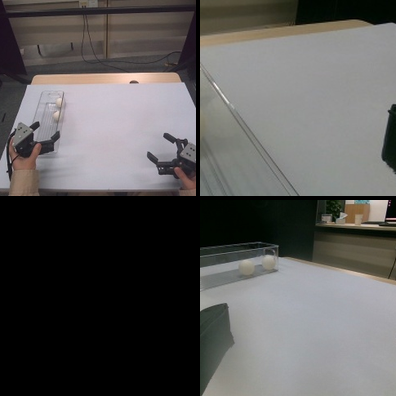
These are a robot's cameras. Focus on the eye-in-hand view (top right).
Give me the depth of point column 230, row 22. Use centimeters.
159.7cm
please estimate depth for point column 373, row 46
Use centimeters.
53.7cm
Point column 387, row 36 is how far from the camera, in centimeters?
60.5cm
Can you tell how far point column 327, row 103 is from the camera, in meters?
0.330m
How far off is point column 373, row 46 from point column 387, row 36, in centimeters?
9.0cm
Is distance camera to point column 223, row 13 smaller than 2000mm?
yes
